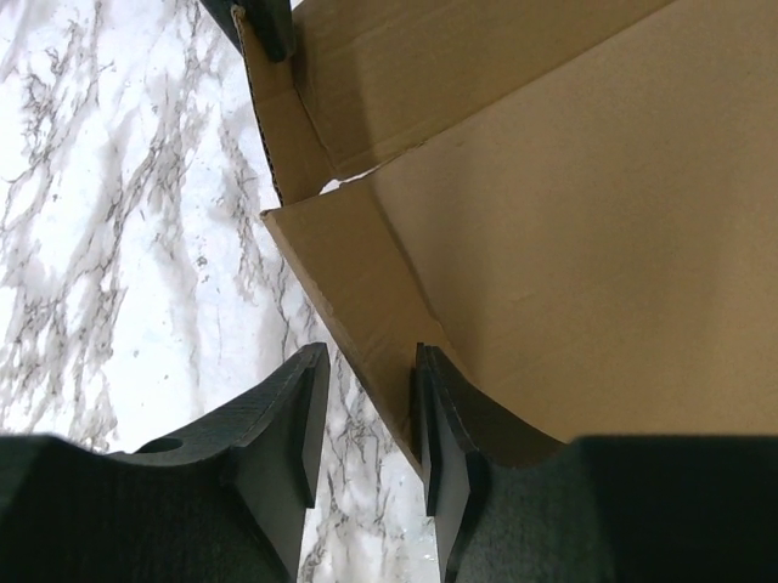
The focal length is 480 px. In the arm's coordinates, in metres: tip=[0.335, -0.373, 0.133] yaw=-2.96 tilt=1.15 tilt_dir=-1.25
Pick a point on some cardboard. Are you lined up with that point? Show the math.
Cardboard: at (561, 219)
Spot straight below the gripper: (371, 357)
Gap right in the image ≈ 0.062 m
Gap up in the image ≈ 0.057 m
Image right, in the arm's axes = (cos(yaw), sin(yaw)) = (cos(-2.96), sin(-2.96)) = (-0.984, -0.181)
Image up, in the arm's axes = (-sin(yaw), cos(yaw)) = (0.181, -0.984)
Move = gap right · image right + gap up · image up = 0.062 · (-0.984, -0.181) + 0.057 · (0.181, -0.984) = (-0.051, -0.067) m
Target = tip + move = (0.335, -0.373) + (-0.051, -0.067) = (0.284, -0.440) m
Distance to move = √((-0.051)² + (-0.067)²) = 0.084 m
Lined up (within 0.02 m)? 0.084 ≥ 0.02, so no
